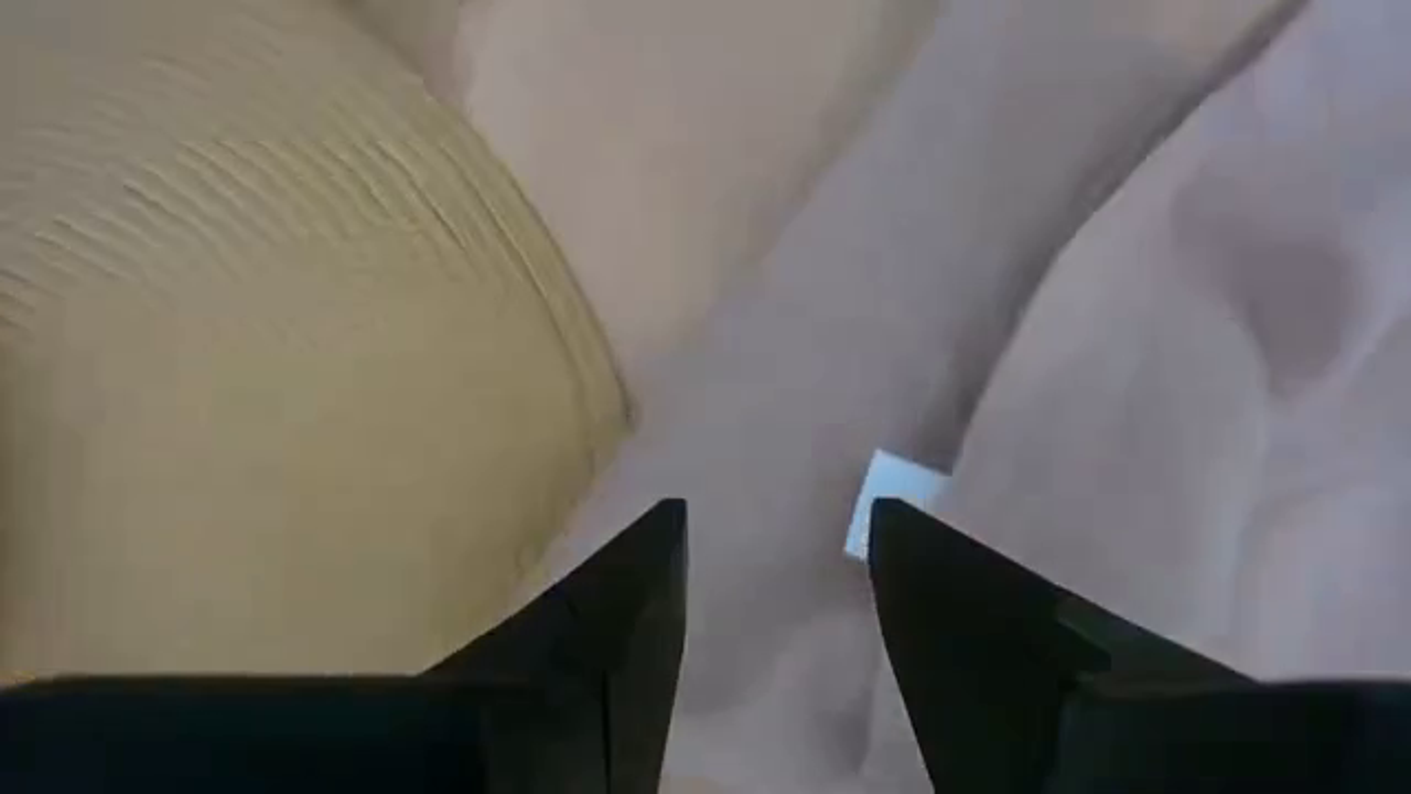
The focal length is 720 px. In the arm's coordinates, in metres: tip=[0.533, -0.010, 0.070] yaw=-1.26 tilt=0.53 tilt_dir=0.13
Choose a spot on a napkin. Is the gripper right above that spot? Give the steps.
Napkin: pixel (1059, 287)
Spot straight below the gripper: (727, 521)
Gap right in the image ≈ 0.082 m
Gap up in the image ≈ 0.058 m
Image right, in the arm's axes = (cos(yaw), sin(yaw)) = (cos(-1.26), sin(-1.26)) = (0.306, -0.952)
Image up, in the arm's axes = (-sin(yaw), cos(yaw)) = (0.952, 0.306)
Move = gap right × image right + gap up × image up = 0.082 × (0.306, -0.952) + 0.058 × (0.952, 0.306) = (0.080, -0.060) m
Target = tip + move = (0.533, -0.010) + (0.080, -0.060) = (0.613, -0.070) m
Distance to move = √(0.080² + (-0.060)²) = 0.100 m
Lined up (within 0.02 m)? 0.100 ≥ 0.02, so no
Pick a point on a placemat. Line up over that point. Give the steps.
Placemat: pixel (267, 309)
Spot straight below the gripper: (727, 521)
Gap right in the image ≈ -0.110 m
Gap up in the image ≈ 0.050 m
Image right, in the arm's axes = (cos(yaw), sin(yaw)) = (cos(-1.26), sin(-1.26)) = (0.306, -0.952)
Image up, in the arm's axes = (-sin(yaw), cos(yaw)) = (0.952, 0.306)
Move = gap right × image right + gap up × image up = -0.110 × (0.306, -0.952) + 0.050 × (0.952, 0.306) = (0.014, 0.120) m
Target = tip + move = (0.533, -0.010) + (0.014, 0.120) = (0.547, 0.110) m
Distance to move = √(0.014² + 0.120²) = 0.121 m
Lined up before the move (within 0.02 m)? 0.121 ≥ 0.02, so no
